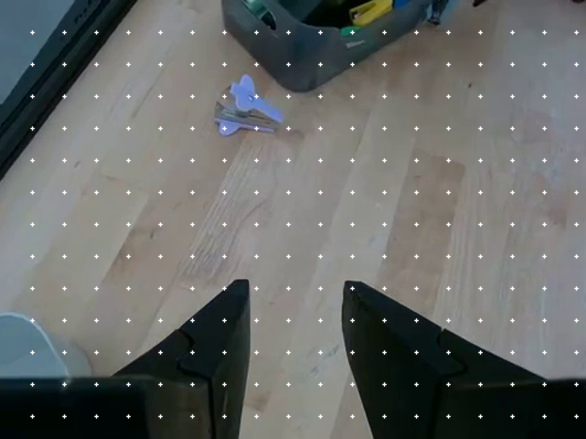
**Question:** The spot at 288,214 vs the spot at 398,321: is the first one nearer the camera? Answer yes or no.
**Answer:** no

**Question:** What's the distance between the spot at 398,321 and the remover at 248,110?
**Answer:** about 26.2 cm

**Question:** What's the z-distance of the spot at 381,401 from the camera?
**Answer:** about 8.1 cm

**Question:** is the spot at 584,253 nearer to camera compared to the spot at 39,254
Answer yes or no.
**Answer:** no

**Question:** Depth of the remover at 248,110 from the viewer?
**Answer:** about 31.3 cm

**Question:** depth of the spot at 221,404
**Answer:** about 6.5 cm

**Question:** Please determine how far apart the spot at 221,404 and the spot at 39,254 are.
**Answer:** about 27.0 cm

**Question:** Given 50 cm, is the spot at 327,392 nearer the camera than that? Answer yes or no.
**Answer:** yes

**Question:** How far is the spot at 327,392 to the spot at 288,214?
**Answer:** about 13.4 cm

